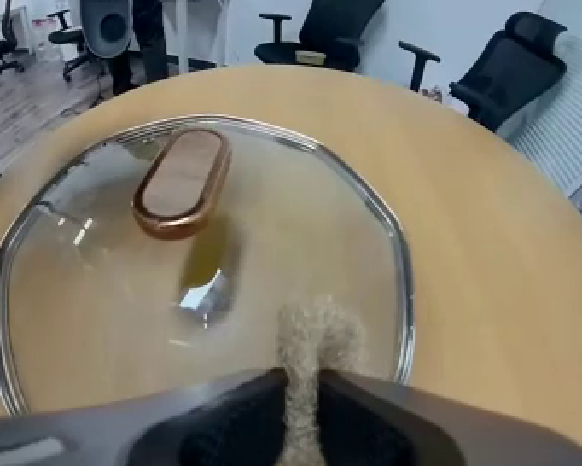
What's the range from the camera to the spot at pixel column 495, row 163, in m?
approx. 0.388 metres
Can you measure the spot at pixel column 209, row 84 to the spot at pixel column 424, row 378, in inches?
approx. 16.6 inches
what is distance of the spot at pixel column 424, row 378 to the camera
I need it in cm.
approx. 15.2 centimetres
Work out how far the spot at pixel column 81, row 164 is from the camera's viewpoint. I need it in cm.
approx. 20.3 centimetres
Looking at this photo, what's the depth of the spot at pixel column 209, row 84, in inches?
approx. 13.3 inches
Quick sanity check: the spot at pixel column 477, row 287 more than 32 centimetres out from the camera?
no
